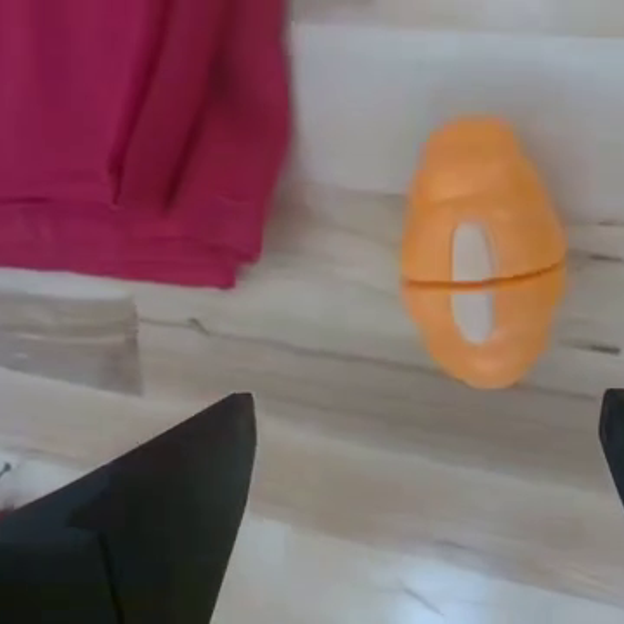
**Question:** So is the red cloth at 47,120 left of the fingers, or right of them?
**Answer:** That's left.

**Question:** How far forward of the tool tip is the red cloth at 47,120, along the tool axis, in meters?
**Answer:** Looks like 0.091 m.

